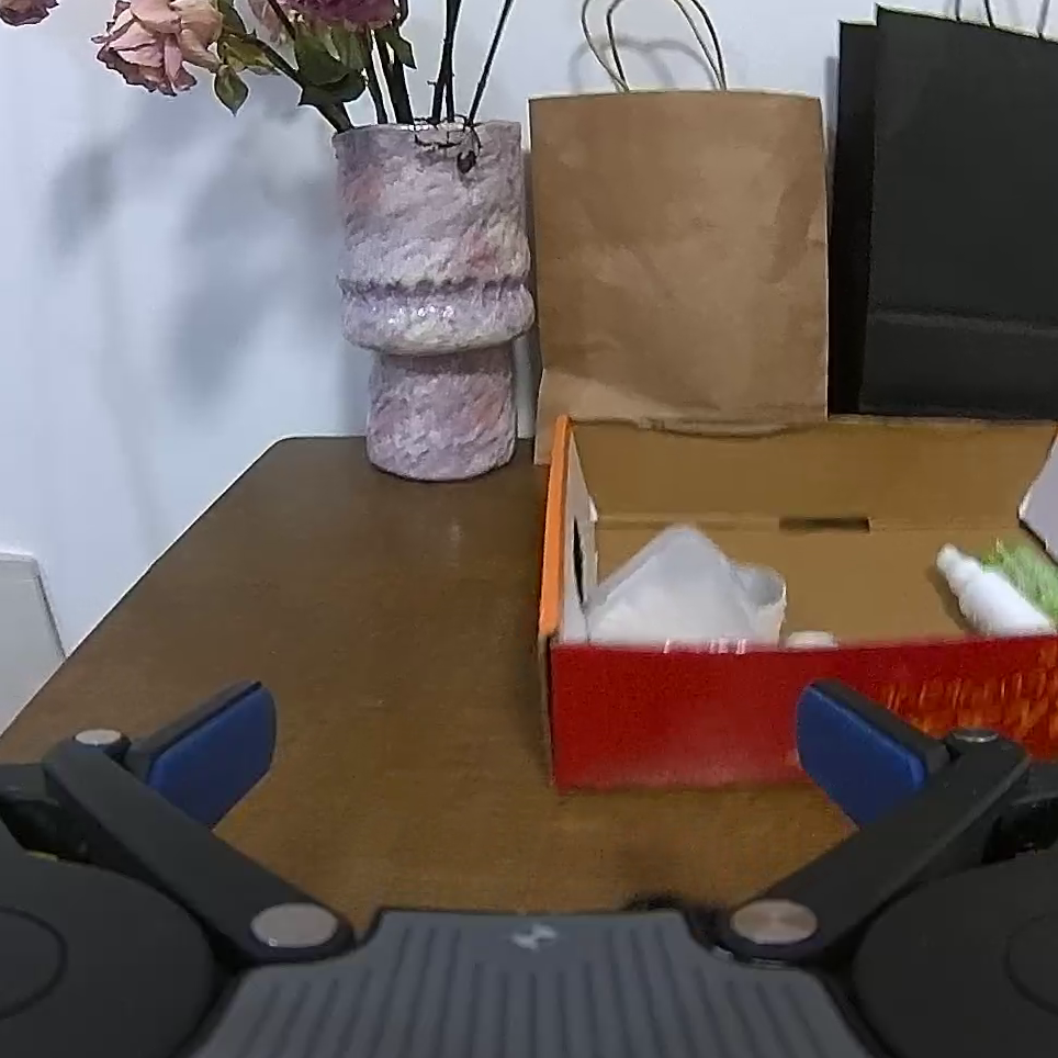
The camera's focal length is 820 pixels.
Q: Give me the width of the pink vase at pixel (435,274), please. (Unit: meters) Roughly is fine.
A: roughly 0.12 m
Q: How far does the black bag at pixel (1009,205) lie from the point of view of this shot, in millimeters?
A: Somewhere near 450 mm.
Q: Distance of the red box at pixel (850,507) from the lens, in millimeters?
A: 485 mm from the camera.
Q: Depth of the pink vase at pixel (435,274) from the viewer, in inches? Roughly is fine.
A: That's 19 in.
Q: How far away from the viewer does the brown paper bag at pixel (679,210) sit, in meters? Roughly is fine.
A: Depth: 0.53 m.
